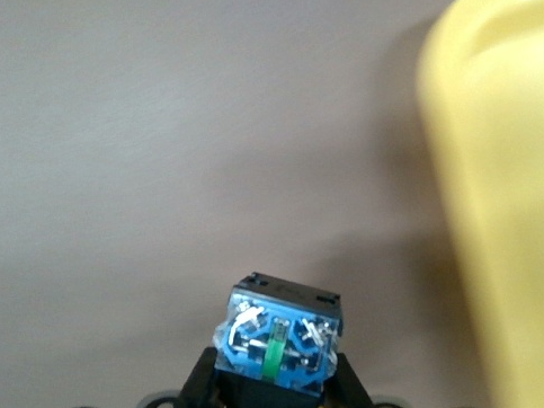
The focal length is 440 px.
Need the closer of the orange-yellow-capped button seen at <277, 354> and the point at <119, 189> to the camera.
The orange-yellow-capped button seen at <277, 354>
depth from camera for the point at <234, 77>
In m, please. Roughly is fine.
0.21 metres
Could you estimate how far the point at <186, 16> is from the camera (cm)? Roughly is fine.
20 centimetres
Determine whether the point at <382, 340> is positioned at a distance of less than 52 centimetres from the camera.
Yes
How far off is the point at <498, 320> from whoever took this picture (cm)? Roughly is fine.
21 centimetres
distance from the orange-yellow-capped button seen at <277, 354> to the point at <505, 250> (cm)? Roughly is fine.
15 centimetres
